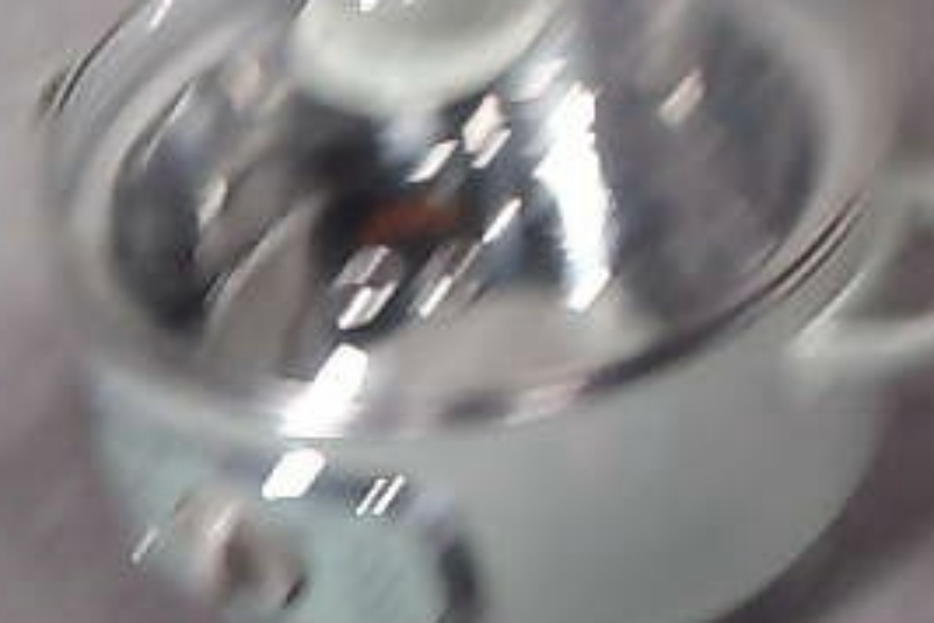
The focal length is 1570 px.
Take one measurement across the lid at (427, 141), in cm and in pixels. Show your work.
Real size ≈ 23.1 cm
Endpoints: (54, 190), (887, 81)
Size in pixels = sqrt((887 - 54)^2 + (190 - 81)^2) = 840 px
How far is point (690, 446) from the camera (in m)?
0.388
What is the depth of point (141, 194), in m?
0.481
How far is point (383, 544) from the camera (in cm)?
39.8
